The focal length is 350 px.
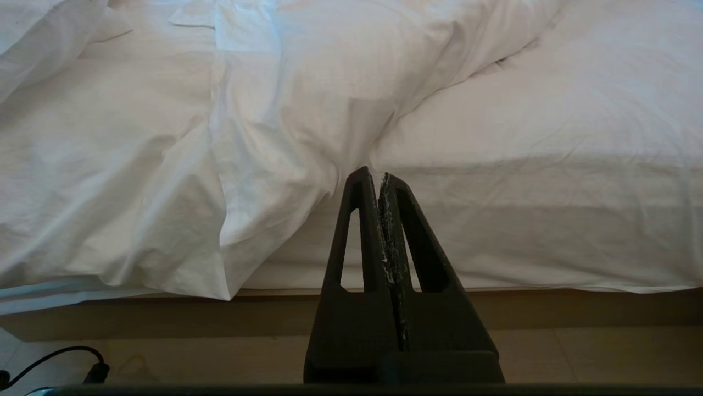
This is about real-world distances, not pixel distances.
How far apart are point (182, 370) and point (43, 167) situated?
0.50 m

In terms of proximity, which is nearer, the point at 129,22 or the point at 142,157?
the point at 142,157

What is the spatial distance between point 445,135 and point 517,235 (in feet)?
0.54

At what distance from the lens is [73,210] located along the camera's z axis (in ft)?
1.18

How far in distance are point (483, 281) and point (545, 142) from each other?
0.700ft

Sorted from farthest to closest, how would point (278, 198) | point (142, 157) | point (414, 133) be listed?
point (414, 133), point (142, 157), point (278, 198)

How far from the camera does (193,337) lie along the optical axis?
740 millimetres

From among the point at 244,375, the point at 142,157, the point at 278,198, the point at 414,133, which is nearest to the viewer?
the point at 278,198

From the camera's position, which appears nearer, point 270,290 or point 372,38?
point 372,38

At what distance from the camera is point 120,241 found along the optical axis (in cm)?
36.8

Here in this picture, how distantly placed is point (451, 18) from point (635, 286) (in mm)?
477

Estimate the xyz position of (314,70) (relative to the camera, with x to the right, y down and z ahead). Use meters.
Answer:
(-0.035, -0.131, 0.346)

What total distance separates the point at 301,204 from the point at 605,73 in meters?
0.47

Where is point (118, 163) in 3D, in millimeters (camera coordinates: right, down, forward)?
(-234, -43, 358)

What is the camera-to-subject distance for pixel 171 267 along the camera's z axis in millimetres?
373

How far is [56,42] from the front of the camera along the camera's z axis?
33.6cm

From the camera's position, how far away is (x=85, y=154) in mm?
358

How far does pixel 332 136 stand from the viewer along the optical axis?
338 millimetres

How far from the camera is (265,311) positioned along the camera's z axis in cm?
74.2

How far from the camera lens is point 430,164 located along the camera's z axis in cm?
40.5

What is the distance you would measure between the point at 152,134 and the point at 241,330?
20.20 inches

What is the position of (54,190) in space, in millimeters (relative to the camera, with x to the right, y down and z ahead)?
(-299, -15, 359)
